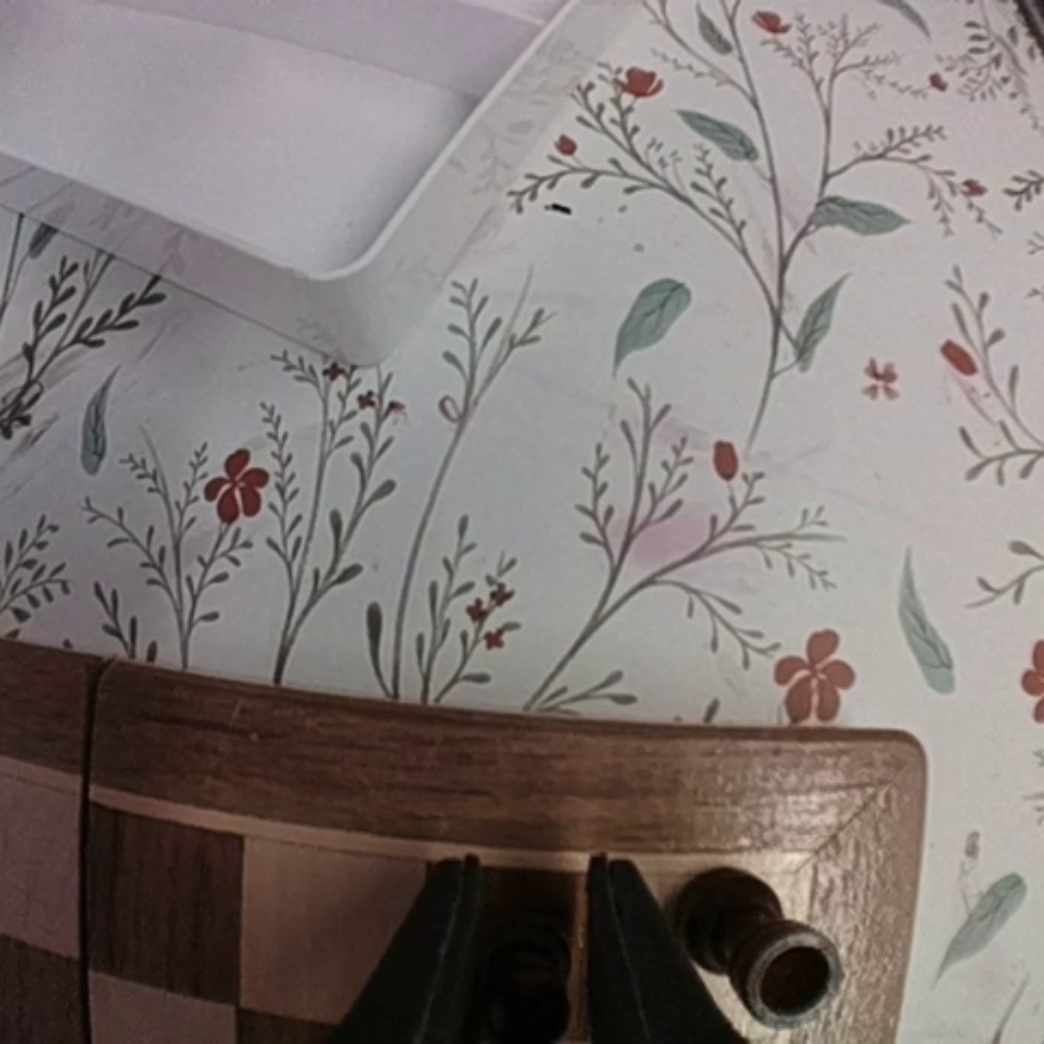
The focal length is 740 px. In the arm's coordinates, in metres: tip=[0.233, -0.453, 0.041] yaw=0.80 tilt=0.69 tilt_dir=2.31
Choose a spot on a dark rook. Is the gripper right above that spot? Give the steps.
Dark rook: at (775, 953)
Where the gripper would land: (532, 869)
Error right in the picture ~ 0.028 m
Error up in the picture ~ -0.005 m
Picture right, in the arm's axes = (cos(yaw), sin(yaw)) = (cos(0.80), sin(0.80)) = (0.697, 0.717)
Picture up, in the arm's axes = (-sin(yaw), cos(yaw)) = (-0.717, 0.697)
Move = error right * picture right + error up * picture up = 0.028 * (0.697, 0.717) + (-0.005) * (-0.717, 0.697) = (0.023, 0.017) m
Goal = tip + move = (0.233, -0.453) + (0.023, 0.017) = (0.256, -0.436) m
Distance to move = sqrt(0.023**2 + 0.017**2) = 0.029 m
Lined up (within 0.02 m)? 0.029 >= 0.02, so no
